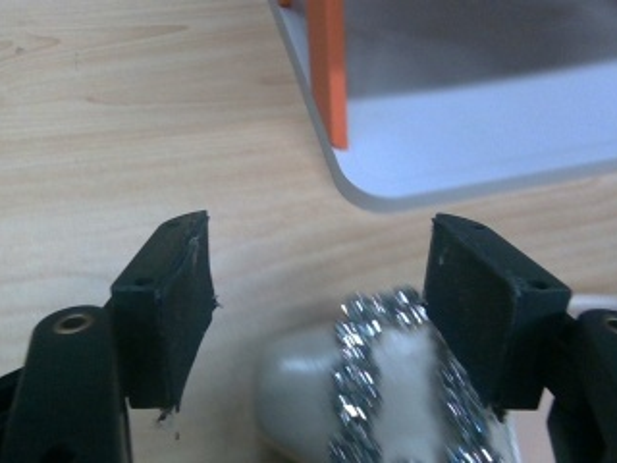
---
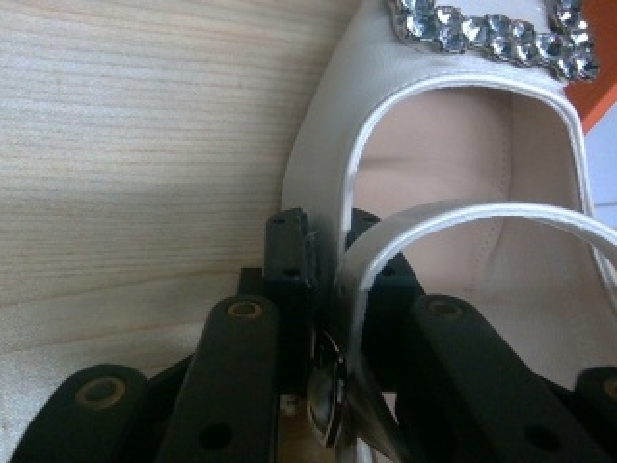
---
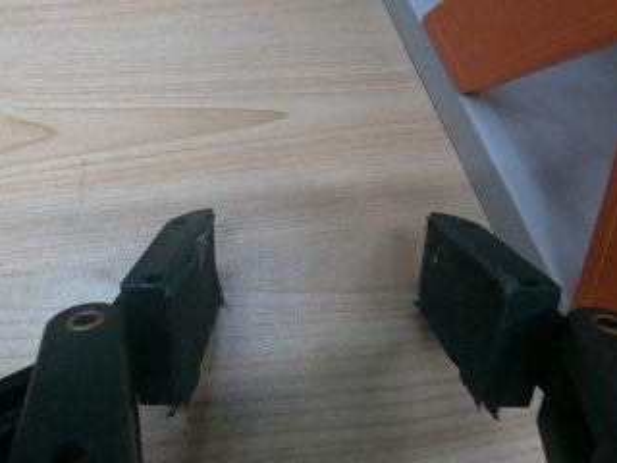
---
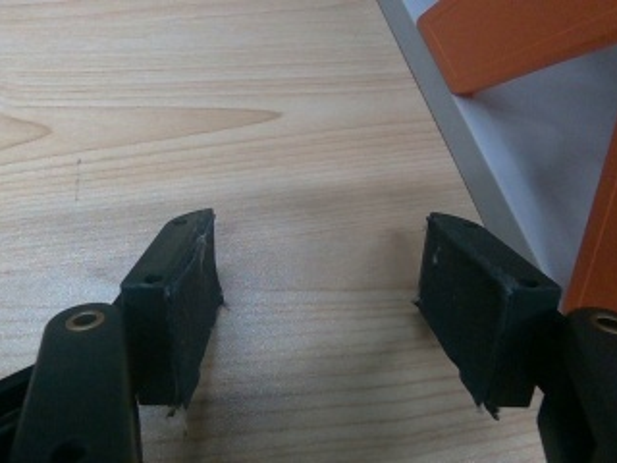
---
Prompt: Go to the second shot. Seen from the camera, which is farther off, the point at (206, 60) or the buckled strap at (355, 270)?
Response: The point at (206, 60).

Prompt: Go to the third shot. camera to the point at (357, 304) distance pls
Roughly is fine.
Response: 110 millimetres.

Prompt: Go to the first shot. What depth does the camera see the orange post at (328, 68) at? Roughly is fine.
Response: 177 millimetres.

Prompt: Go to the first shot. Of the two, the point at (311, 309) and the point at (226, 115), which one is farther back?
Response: The point at (226, 115).

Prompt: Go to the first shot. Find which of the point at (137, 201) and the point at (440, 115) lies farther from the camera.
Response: The point at (440, 115).

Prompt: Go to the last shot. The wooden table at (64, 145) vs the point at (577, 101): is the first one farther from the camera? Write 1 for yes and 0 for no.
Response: 0

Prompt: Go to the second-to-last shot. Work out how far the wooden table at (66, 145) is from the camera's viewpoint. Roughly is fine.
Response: 124 millimetres.

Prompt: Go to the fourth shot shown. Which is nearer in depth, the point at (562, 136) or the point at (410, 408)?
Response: The point at (410, 408).

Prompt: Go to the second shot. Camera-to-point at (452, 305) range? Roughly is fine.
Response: 77 millimetres.

